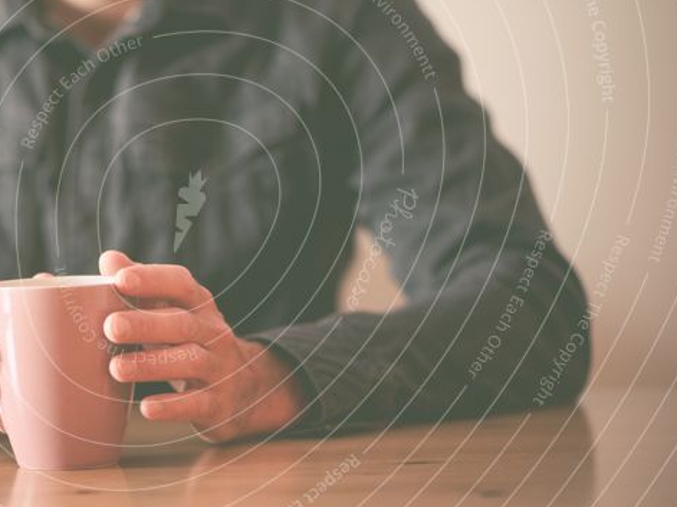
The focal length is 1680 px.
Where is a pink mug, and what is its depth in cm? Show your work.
Pixel: (51, 369)
Opposite edges: (16, 280), (88, 467)
Apparent span = √((88 - 16)² + (467 - 280)²) = 200 px
Real span ≈ 10.5 cm
Distance = focal length · real span / apparent span = 1680 · 10.5 / 200 = 88.2 cm
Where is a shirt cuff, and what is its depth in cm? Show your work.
Pixel: (325, 372)
Opposite edges: (292, 325), (357, 418)
Apparent span = √((357 - 292)² + (418 - 325)²) = 113 px
Real span ≈ 6.7 cm
Distance = focal length · real span / apparent span = 1680 · 6.7 / 113 = 99.6 cm
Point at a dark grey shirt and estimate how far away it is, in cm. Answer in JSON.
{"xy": [91, 170], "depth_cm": 123.0}
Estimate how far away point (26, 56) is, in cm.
123.4
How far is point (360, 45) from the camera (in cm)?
125.7
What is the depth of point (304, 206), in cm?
126.7
